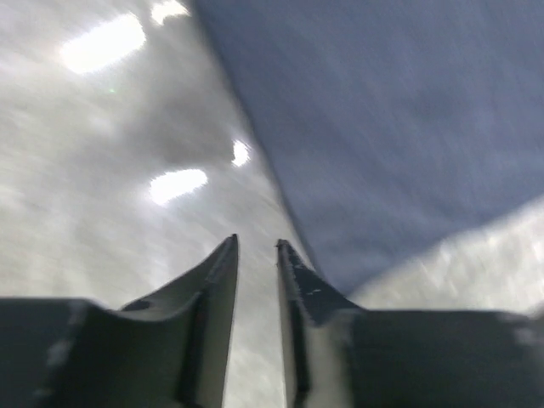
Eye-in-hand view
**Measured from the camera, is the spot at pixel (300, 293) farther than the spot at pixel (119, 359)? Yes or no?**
yes

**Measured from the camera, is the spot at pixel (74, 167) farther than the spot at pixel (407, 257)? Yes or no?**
no

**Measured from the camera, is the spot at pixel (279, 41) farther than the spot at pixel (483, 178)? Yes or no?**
no

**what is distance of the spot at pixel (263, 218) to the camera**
22.8 centimeters.

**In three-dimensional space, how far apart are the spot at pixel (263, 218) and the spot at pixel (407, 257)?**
~13.5 centimeters

